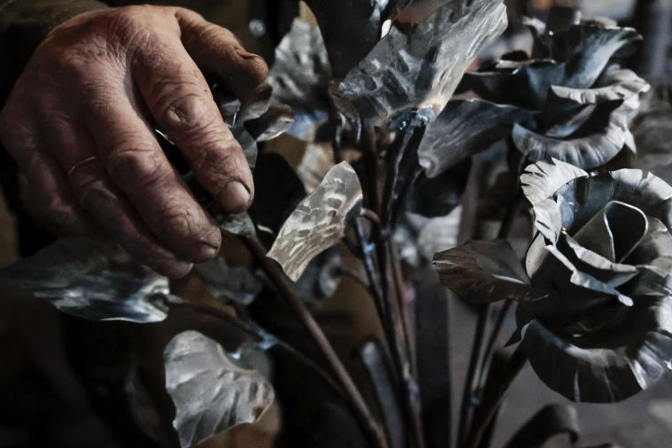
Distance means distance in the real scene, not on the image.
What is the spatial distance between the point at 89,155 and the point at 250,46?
0.23m

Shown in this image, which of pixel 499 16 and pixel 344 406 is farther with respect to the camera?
pixel 344 406

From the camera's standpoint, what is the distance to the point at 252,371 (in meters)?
0.34

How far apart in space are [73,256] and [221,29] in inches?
6.5

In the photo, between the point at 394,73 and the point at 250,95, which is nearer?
the point at 394,73

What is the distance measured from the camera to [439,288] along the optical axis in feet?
1.58

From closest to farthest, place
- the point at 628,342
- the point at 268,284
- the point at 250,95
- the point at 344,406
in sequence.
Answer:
the point at 628,342
the point at 250,95
the point at 268,284
the point at 344,406

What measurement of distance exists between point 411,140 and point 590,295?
13 centimetres

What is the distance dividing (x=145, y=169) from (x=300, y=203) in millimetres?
92

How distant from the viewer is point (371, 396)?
501mm

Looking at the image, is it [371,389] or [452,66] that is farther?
[371,389]

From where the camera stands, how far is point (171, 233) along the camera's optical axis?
1.01 ft

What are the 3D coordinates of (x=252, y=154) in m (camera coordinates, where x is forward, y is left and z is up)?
(0.33, 0.05, 0.04)

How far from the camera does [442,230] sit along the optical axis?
0.44 meters

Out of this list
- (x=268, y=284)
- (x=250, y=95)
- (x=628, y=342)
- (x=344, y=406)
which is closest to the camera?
(x=628, y=342)

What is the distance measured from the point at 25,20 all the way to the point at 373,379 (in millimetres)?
364

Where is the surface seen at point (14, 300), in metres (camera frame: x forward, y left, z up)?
(0.83, 0.45, -0.11)

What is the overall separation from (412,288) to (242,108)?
9.6 inches

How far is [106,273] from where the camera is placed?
1.11 feet

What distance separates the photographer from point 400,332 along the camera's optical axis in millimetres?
396

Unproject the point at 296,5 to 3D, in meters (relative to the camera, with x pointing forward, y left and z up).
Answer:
(0.60, 0.04, 0.22)

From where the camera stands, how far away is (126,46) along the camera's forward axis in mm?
339

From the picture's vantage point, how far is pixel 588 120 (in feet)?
1.06
